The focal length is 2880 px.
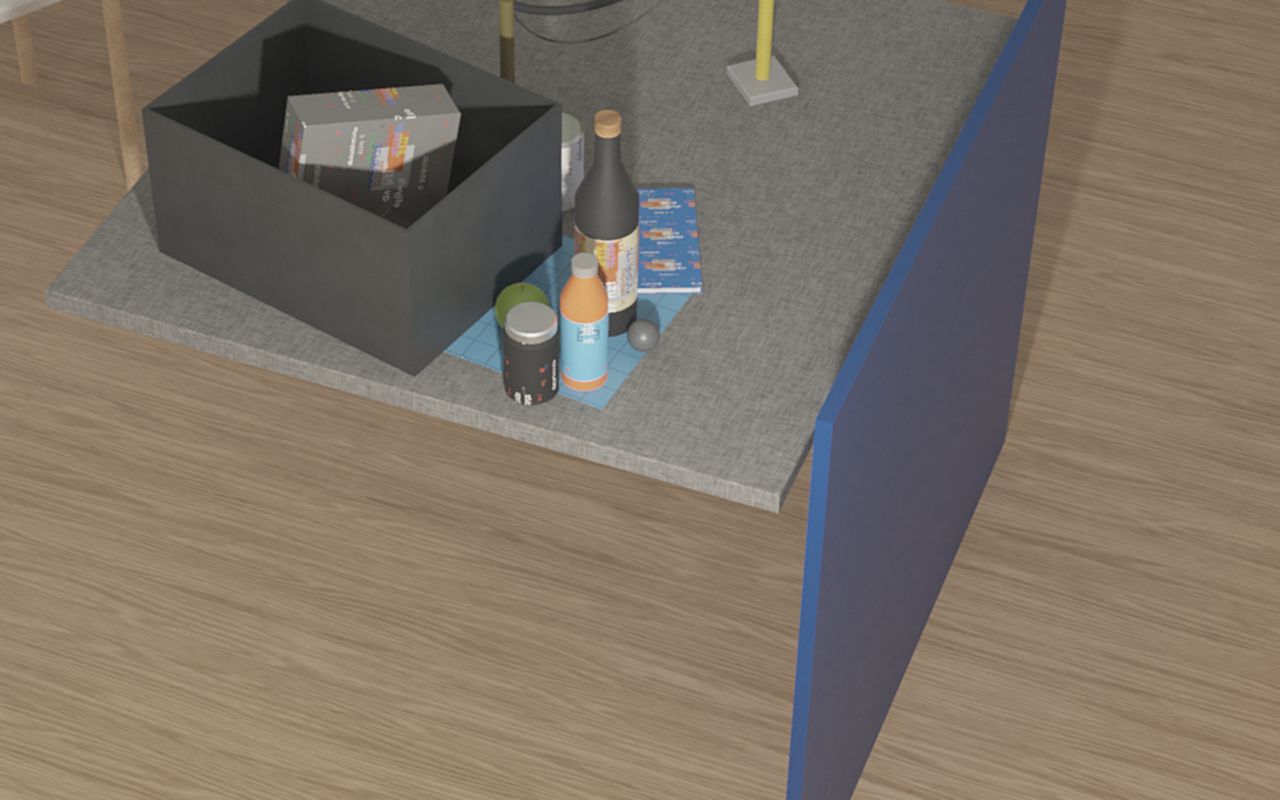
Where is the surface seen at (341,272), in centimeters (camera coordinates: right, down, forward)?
(-35.0, -14.9, 337.1)

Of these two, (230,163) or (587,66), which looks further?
(587,66)

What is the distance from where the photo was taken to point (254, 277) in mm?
3480

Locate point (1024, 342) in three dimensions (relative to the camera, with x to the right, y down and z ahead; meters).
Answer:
(0.624, -0.093, 4.669)

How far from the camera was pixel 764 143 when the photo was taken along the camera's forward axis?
12.303 ft

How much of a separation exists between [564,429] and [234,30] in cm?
215.7

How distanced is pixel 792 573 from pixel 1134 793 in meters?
0.617

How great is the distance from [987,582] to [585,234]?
117.0 centimetres

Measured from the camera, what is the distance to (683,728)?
4051mm

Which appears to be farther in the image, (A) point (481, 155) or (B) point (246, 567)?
(B) point (246, 567)

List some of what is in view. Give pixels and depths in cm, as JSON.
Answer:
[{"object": "box", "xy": [373, 145], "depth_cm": 341.1}, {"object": "bottle", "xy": [610, 222], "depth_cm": 334.2}]

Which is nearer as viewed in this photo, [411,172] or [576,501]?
[411,172]

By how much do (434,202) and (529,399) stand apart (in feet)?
1.011

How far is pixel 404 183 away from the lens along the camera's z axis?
11.381ft

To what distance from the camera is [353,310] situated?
11.156ft

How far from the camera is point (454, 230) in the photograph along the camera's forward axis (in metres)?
3.344

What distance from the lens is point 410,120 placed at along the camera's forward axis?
3.408 m

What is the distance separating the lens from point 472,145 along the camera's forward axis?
357.2 centimetres
